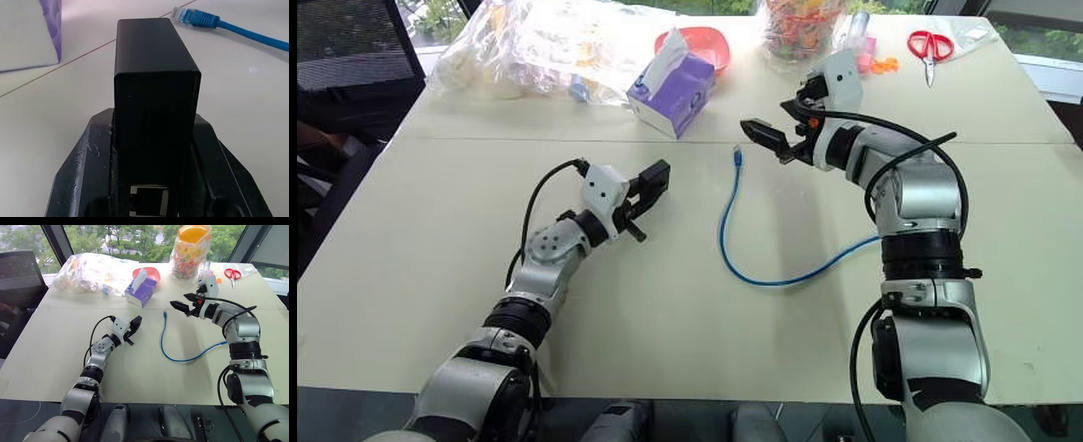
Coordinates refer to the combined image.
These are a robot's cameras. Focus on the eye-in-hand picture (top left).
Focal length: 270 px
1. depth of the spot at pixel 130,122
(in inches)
Approx. 3 in.
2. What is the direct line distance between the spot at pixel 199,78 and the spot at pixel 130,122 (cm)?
Approx. 2 cm.
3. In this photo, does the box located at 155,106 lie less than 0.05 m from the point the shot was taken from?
No.
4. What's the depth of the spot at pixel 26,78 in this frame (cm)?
Approx. 20 cm.
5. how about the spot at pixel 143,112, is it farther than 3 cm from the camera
Yes.
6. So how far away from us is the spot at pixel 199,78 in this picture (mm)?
Approx. 64 mm.
